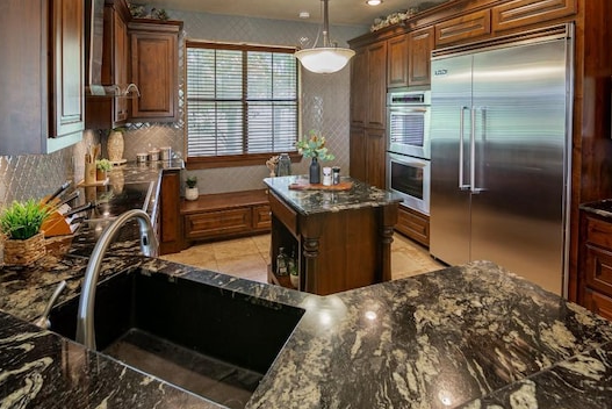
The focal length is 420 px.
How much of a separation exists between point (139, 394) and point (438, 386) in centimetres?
53

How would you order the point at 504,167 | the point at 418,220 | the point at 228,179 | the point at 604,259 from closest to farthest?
the point at 604,259, the point at 504,167, the point at 418,220, the point at 228,179

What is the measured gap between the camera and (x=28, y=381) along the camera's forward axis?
734 millimetres

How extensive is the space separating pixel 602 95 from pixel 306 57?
6.78 feet

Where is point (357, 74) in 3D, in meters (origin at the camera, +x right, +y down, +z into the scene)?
(0.69, -1.73, 5.60)

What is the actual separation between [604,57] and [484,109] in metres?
0.87

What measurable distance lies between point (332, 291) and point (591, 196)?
6.14 ft

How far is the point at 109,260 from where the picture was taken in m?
1.59

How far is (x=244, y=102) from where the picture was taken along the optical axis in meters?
5.41

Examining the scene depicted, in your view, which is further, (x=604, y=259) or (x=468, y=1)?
(x=468, y=1)

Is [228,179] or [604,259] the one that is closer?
[604,259]

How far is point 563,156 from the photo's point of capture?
279 centimetres

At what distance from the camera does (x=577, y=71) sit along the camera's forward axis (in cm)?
267

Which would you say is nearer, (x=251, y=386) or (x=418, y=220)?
(x=251, y=386)

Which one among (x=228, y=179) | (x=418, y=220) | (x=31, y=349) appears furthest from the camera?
(x=228, y=179)

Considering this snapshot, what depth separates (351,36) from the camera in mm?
5808

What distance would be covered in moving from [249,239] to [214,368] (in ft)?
12.5

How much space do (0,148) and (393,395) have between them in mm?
1244

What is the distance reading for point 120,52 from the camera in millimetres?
3770

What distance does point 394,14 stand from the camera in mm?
4837

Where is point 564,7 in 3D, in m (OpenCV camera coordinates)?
(1.73, -1.32, 2.73)

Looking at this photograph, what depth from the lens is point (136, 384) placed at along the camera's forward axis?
0.73m

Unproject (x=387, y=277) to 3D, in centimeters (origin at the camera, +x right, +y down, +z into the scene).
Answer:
(59, 52, 304)
